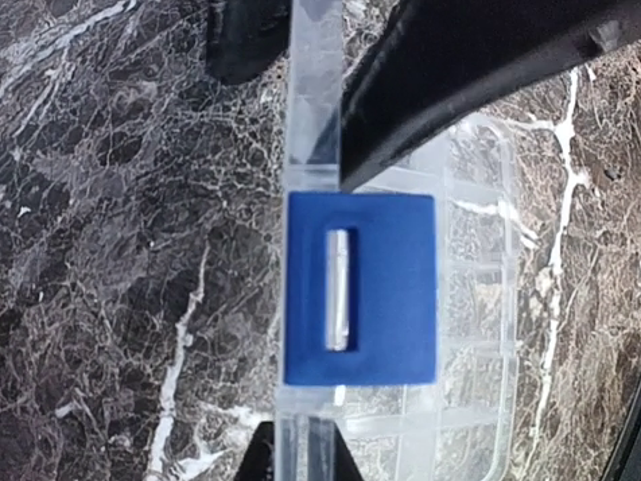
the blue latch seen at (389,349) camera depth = 0.053 m
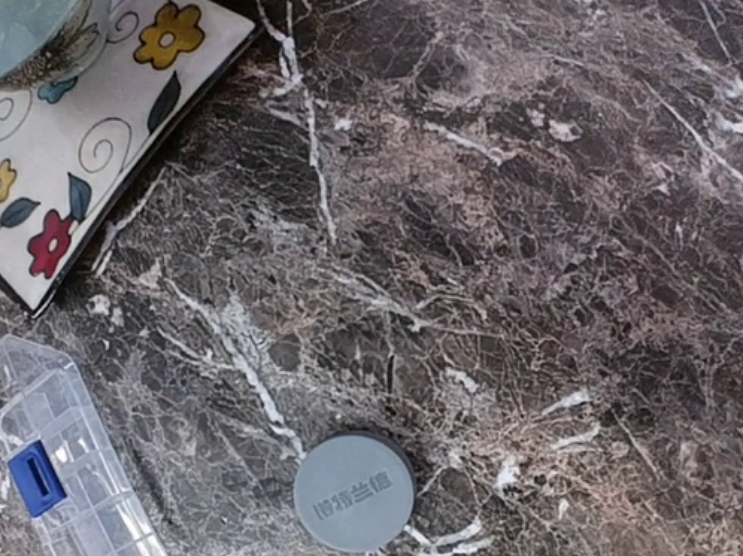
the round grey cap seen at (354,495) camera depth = 0.206 m
